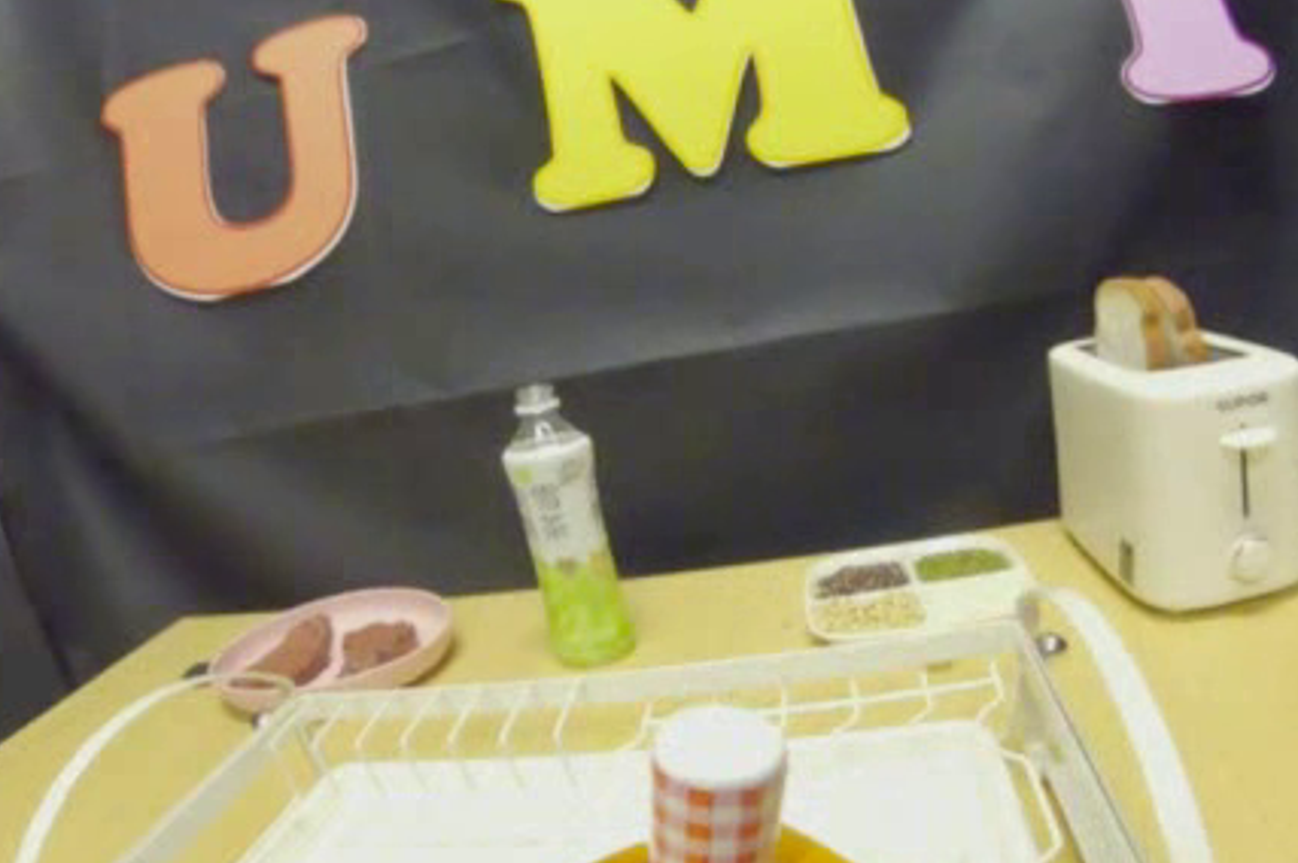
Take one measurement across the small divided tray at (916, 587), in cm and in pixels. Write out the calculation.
True size ≈ 16.8 cm
Edges: (805, 602), (1028, 576)
Apparent size = sqrt((1028 - 805)^2 + (602 - 576)^2) = 225 px
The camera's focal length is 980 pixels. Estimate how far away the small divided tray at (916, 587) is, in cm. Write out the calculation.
Distance = focal length * true size / apparent size = 980 * 16.8 / 225 = 73.2 cm
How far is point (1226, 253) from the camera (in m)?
0.849
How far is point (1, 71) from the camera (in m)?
0.836
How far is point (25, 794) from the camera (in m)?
0.504
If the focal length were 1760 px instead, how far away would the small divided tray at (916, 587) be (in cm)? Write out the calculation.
Distance = focal length * true size / apparent size = 1760 * 16.8 / 225 = 131.4 cm
